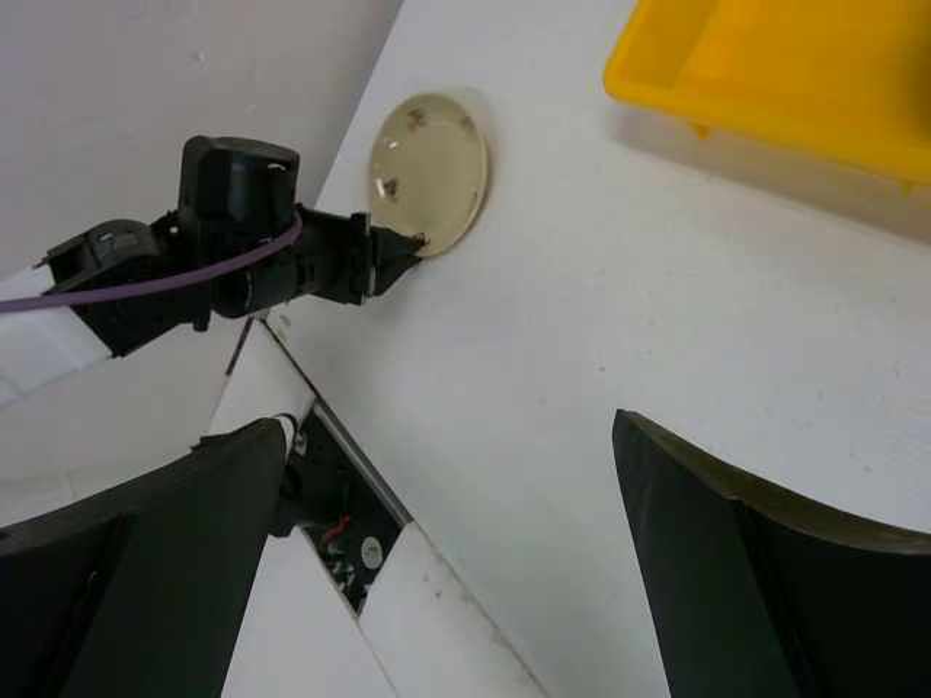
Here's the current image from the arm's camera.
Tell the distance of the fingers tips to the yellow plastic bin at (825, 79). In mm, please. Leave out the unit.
337
